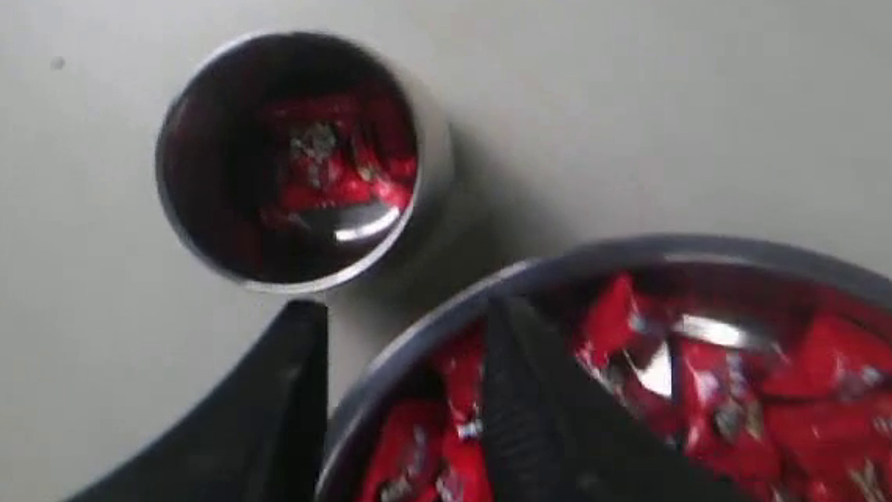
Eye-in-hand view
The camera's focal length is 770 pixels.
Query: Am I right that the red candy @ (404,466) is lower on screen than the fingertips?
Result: Yep.
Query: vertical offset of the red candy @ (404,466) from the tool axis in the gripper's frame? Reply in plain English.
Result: Offset is 9.5cm down.
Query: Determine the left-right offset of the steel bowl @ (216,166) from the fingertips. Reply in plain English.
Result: Maybe 5.0cm left.
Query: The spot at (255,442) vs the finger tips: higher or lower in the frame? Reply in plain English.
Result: In the frame, the spot at (255,442) appears lower than the finger tips.
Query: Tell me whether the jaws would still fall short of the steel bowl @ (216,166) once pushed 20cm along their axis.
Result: Nope
